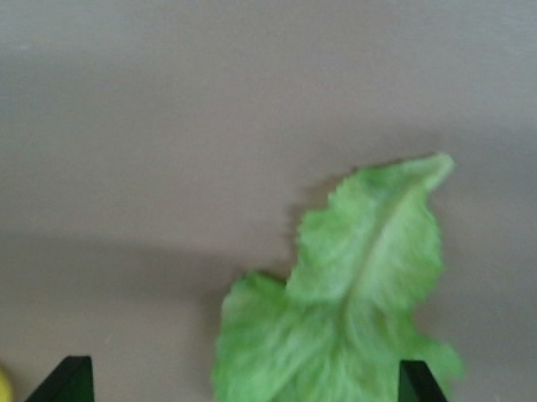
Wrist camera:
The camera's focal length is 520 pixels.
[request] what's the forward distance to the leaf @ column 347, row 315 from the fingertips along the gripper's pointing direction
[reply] 6.4 centimetres.
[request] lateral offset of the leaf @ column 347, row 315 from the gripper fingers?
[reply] Right: 3.9 centimetres.
